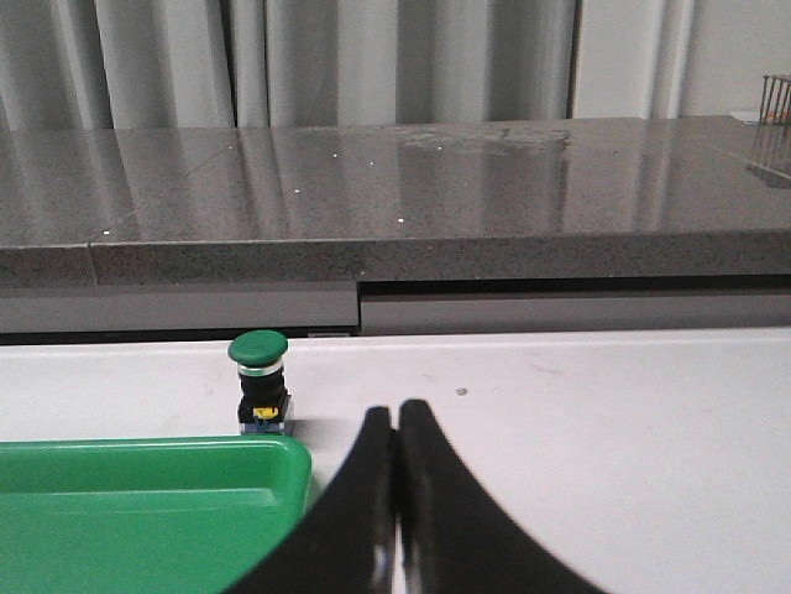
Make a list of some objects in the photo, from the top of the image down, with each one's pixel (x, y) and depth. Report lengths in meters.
- black jar with green lid: [265, 406]; 0.397 m
- green tray: [181, 515]; 0.366 m

